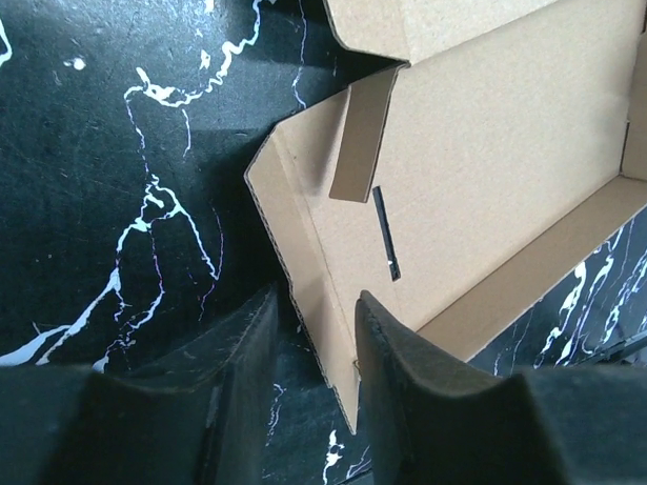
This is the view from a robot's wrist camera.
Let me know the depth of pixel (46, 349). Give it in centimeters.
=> roughly 12.1 centimeters
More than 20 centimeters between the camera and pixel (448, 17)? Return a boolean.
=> false
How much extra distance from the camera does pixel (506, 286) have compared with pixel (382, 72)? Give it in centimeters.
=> roughly 8.7 centimeters
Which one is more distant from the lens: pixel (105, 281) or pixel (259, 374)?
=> pixel (105, 281)
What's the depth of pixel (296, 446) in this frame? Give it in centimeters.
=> roughly 20.1 centimeters
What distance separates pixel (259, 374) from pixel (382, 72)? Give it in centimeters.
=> roughly 10.4 centimeters
